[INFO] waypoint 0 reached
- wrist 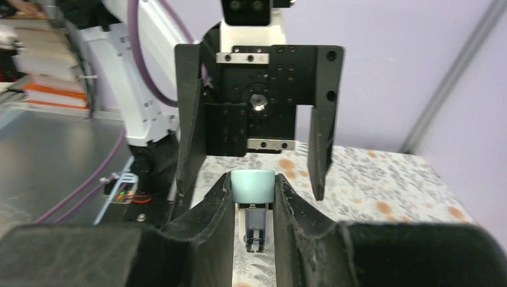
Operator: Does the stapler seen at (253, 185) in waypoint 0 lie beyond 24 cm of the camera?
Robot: No
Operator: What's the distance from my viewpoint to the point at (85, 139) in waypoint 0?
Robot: 65.9 cm
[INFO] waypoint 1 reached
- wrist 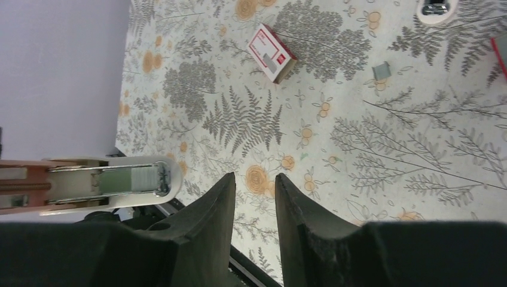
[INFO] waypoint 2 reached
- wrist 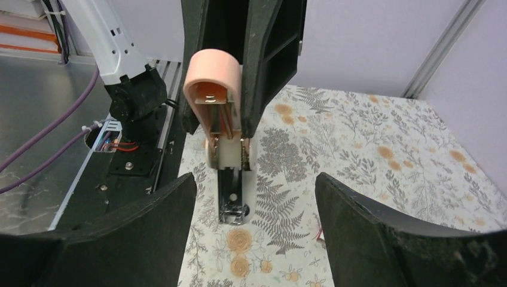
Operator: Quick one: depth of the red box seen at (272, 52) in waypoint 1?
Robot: 30.6 cm
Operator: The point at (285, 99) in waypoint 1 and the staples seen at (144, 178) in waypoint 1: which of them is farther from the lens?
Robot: The point at (285, 99) in waypoint 1
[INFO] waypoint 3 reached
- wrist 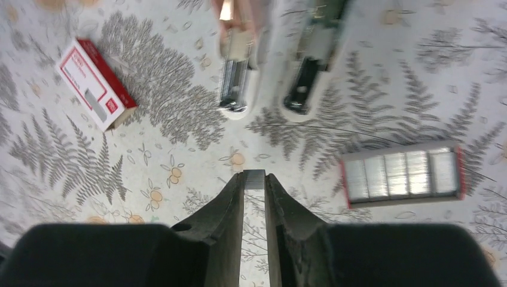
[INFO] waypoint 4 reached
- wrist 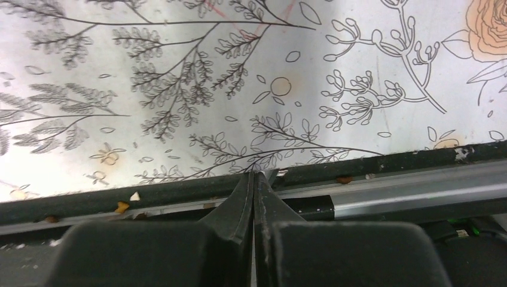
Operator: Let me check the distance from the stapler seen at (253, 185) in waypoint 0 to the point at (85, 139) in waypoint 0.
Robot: 69.5 cm
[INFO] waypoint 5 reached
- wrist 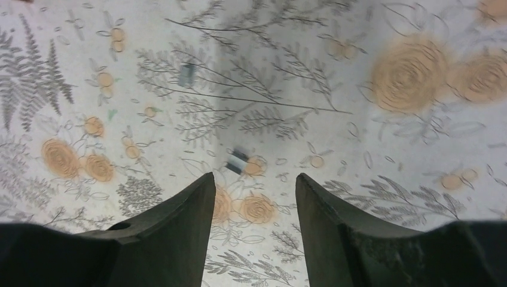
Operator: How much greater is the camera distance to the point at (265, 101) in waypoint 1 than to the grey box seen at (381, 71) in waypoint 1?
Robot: 9.2 cm
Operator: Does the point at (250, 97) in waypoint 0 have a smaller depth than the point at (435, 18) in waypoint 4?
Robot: No
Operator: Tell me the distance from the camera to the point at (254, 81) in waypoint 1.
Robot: 34.6 cm
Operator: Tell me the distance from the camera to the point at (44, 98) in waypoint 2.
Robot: 56.2 cm
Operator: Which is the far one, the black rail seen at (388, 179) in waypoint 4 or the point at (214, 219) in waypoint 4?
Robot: The black rail seen at (388, 179) in waypoint 4
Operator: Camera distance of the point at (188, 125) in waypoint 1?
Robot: 44.8 cm
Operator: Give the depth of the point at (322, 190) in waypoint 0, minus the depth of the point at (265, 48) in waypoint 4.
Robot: 6.4 cm
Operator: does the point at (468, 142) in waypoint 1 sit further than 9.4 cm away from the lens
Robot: Yes
